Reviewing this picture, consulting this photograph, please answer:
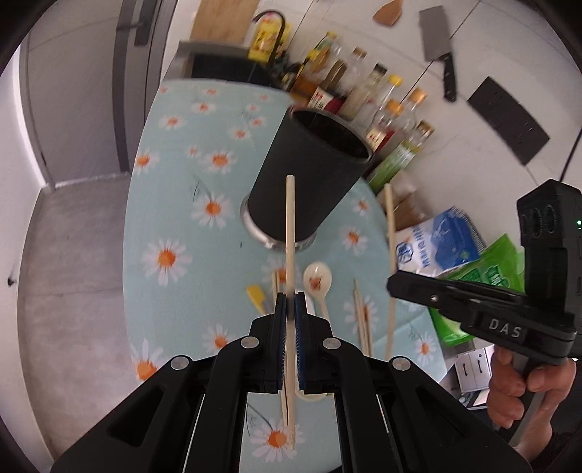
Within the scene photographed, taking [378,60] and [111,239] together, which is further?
[111,239]

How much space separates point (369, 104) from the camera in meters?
0.45

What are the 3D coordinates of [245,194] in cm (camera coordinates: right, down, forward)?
(-7.2, -7.5, 33.4)

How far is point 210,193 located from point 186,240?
0.09 metres

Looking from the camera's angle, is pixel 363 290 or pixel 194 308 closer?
pixel 194 308

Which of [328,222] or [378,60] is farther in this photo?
[378,60]

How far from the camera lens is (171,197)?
0.28 metres

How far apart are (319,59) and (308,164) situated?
54.4cm

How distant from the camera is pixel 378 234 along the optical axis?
1.356ft

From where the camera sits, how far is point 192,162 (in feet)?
1.07

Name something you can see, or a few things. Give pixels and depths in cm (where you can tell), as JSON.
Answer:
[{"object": "cleaver", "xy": [438, 47]}, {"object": "yellow-handled spoon", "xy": [256, 297], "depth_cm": 25.4}, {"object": "grey floor", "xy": [65, 254]}, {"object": "black holder cup", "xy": [309, 181], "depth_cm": 21.4}]

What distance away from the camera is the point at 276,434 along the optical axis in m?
0.18

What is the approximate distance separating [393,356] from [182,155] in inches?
18.44

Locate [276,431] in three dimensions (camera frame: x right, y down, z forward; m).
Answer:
(-0.018, 0.206, 0.182)

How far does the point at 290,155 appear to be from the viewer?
20.4 cm

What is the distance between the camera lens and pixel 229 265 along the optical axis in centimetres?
26.8

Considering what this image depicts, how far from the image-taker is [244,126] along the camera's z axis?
0.43 metres

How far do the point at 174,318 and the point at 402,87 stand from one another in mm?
640
